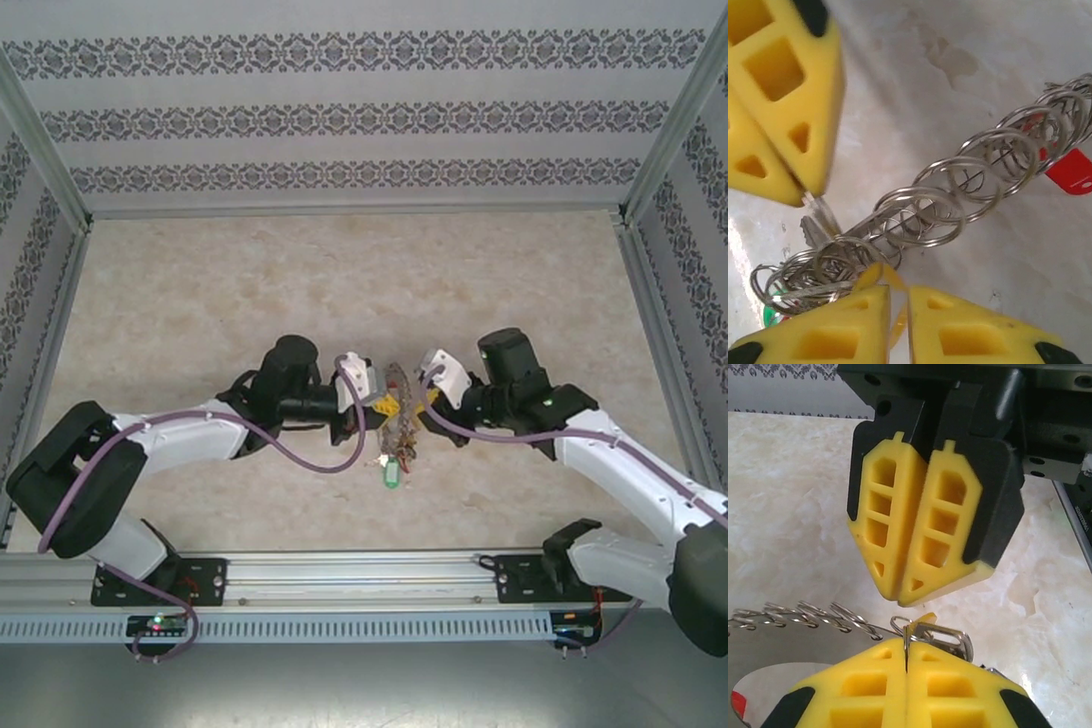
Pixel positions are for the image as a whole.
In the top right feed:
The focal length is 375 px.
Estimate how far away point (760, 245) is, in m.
0.23
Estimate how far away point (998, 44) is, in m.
0.26
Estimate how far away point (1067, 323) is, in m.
0.19
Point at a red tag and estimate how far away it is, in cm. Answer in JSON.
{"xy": [1073, 172], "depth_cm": 20.8}
